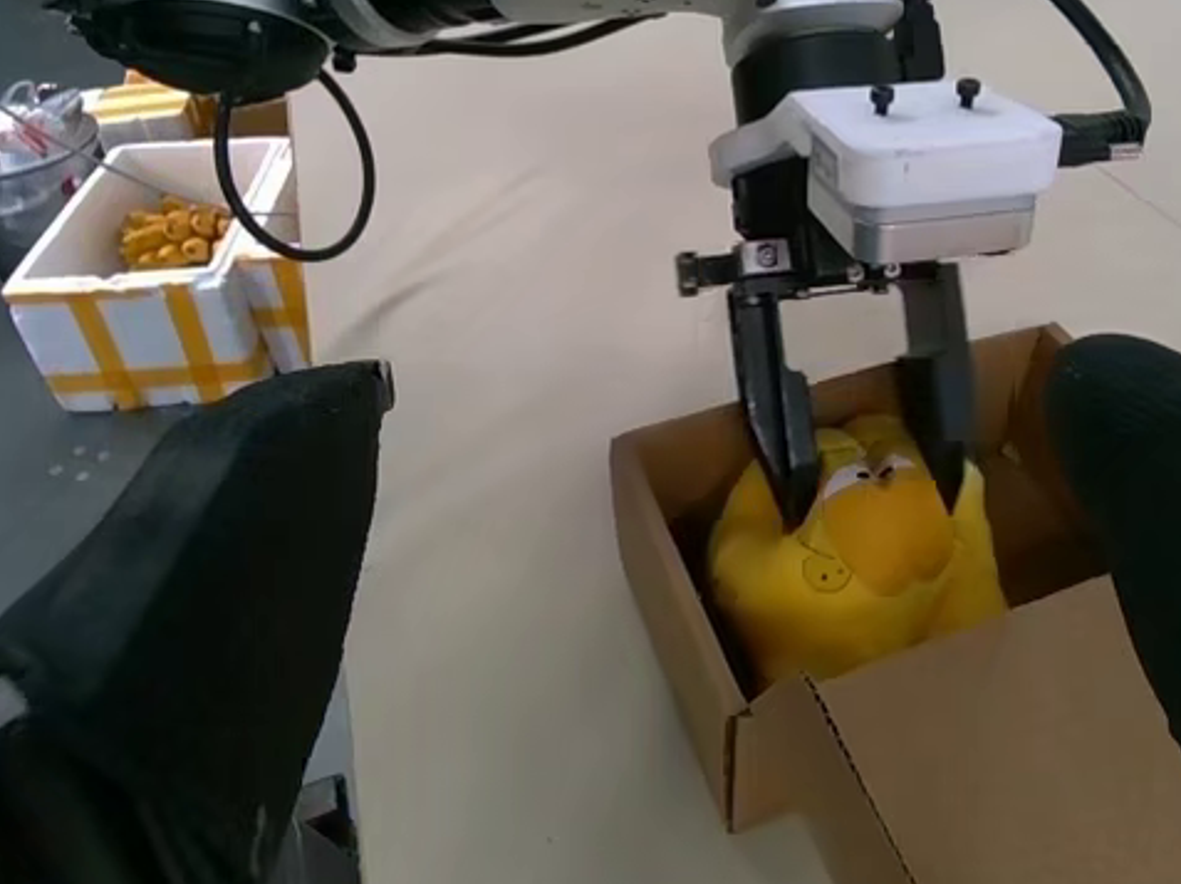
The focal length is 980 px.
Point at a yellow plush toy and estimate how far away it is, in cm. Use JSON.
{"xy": [882, 570], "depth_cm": 24.4}
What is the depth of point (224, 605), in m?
0.064
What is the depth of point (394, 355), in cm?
41.5
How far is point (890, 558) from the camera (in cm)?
24.5
